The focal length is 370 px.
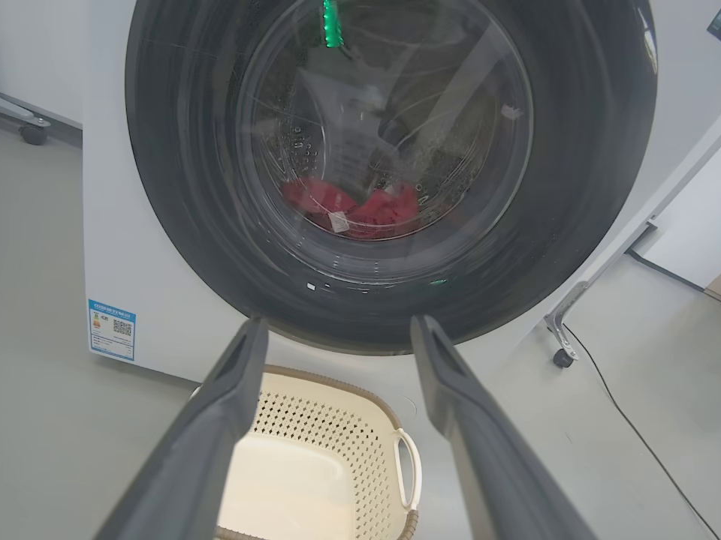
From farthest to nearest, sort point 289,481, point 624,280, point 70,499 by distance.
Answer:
point 624,280 → point 289,481 → point 70,499

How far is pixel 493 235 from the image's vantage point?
1.285 ft

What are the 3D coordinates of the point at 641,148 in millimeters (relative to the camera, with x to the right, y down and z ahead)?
(211, -92, 285)

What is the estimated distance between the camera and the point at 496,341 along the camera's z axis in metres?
0.48

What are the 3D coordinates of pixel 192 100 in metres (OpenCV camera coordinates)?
(-0.144, -0.145, 0.299)

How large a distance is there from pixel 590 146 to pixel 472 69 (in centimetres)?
12.4

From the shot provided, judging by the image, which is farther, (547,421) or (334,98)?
(547,421)

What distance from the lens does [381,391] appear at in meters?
0.53

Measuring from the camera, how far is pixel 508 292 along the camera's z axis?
38.7 centimetres

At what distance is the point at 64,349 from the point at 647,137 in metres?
0.71

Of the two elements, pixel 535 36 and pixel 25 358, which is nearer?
pixel 535 36

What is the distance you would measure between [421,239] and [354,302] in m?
0.11

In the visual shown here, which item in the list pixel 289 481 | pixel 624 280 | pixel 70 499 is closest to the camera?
pixel 70 499

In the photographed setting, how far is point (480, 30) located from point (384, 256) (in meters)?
0.24

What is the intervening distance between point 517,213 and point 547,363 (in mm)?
889

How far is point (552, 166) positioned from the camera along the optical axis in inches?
13.46

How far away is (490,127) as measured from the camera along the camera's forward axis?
0.37m

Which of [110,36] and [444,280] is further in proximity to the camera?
[444,280]

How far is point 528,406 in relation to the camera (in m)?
0.91

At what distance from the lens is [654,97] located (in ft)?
0.86

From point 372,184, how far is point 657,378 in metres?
1.46

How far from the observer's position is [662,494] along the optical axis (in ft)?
2.84

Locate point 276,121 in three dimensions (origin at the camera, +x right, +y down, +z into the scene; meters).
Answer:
(-0.088, -0.153, 0.370)
